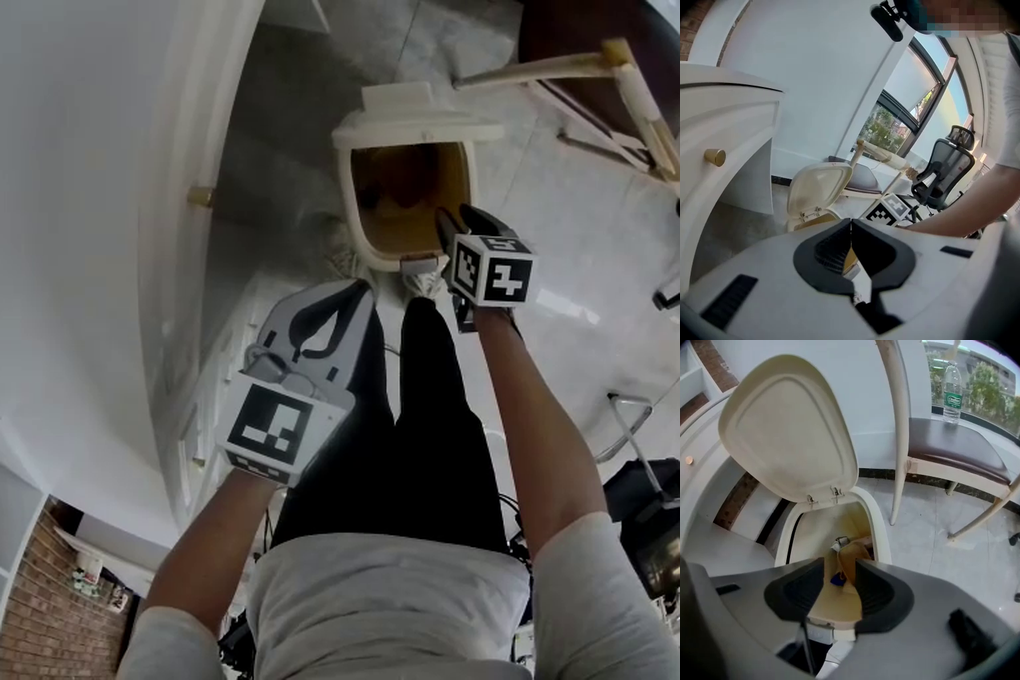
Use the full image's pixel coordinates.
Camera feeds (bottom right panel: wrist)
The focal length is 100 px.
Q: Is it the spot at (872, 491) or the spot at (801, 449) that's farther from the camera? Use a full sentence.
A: In this photo, of the spot at (872, 491) and the spot at (801, 449), the more distant one is the spot at (872, 491).
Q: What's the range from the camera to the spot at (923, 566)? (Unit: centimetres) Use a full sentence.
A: In camera coordinates, the spot at (923, 566) has a depth of 39.9 cm.
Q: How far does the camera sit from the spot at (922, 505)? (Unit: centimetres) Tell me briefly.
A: The spot at (922, 505) sits 55.1 cm from the camera.
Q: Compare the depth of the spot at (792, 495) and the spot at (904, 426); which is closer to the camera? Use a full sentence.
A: Comparing how far the spot at (792, 495) and the spot at (904, 426) are from the camera, the nearer is the spot at (904, 426).
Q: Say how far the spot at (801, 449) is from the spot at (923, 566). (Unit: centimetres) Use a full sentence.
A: The distance from the spot at (801, 449) to the spot at (923, 566) is 62.8 cm.
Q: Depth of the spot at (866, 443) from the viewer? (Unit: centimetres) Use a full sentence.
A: From the viewpoint of this photo, the spot at (866, 443) is 54.2 cm away.
